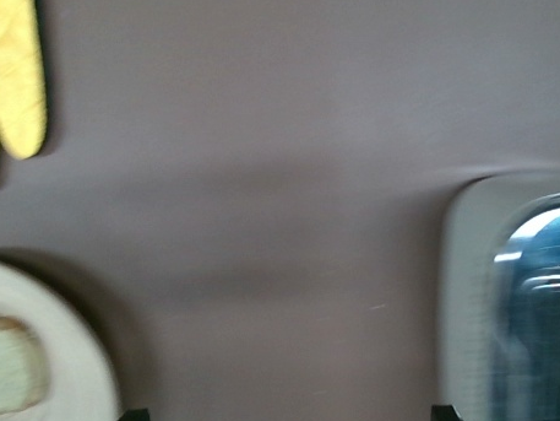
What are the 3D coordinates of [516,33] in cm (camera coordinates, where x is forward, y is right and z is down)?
(40.5, 20.6, -15.4)

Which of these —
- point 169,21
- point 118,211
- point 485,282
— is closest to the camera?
point 485,282

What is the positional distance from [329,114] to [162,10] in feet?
0.587

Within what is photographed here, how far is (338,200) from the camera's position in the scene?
450 millimetres

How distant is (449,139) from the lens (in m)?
0.425

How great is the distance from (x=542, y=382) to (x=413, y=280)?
0.604 feet

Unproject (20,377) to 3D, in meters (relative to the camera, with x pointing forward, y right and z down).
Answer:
(0.495, -0.264, 0.171)

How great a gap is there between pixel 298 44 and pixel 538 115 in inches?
8.85

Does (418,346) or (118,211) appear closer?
(418,346)

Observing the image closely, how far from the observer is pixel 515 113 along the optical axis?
1.354 ft

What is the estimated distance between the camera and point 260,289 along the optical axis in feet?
1.557

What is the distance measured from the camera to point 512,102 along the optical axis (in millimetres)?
412

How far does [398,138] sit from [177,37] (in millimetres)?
224

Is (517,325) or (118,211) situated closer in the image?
(517,325)

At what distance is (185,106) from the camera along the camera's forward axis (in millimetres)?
463

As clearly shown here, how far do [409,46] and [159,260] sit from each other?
1.032 feet

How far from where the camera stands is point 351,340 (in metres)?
0.466

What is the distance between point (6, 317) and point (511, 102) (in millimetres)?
531

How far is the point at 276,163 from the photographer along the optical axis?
0.455m

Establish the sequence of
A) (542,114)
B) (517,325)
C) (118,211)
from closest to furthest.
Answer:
(517,325) < (542,114) < (118,211)

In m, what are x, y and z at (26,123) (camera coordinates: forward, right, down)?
(0.478, -0.240, -0.082)

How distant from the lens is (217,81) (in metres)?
0.455

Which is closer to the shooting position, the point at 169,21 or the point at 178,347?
the point at 169,21
